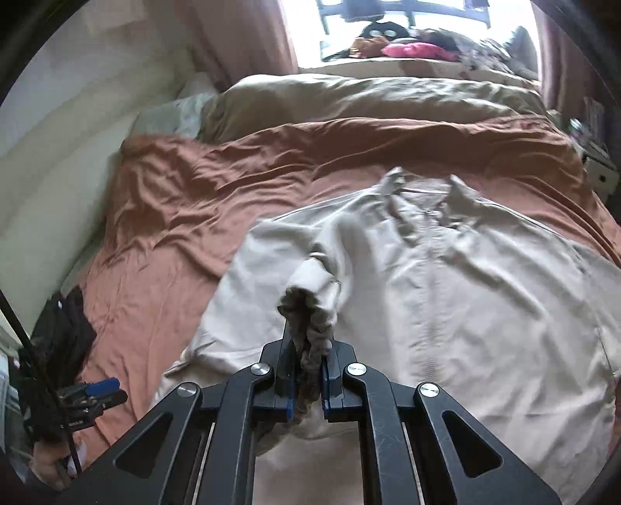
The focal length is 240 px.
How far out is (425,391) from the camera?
0.216 ft

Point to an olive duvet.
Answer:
[369,97]

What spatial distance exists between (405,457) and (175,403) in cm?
6.7

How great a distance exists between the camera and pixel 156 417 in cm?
5.0

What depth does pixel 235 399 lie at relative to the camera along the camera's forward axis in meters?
0.06

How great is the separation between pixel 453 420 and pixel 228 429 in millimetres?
68

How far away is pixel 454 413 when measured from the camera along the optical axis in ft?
0.18

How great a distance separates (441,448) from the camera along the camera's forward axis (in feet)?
0.14

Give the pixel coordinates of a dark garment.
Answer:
(62, 330)

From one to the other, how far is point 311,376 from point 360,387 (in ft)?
0.08

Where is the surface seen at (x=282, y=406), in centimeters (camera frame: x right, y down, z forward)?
(-0.8, 4.8, 6.8)

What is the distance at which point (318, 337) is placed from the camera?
0.08 m

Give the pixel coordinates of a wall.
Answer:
[51, 128]

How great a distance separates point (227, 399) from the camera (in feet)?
0.20

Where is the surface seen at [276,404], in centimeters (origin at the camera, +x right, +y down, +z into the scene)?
(-1.1, 4.7, 6.9)

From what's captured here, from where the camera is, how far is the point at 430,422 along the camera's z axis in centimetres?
5.2
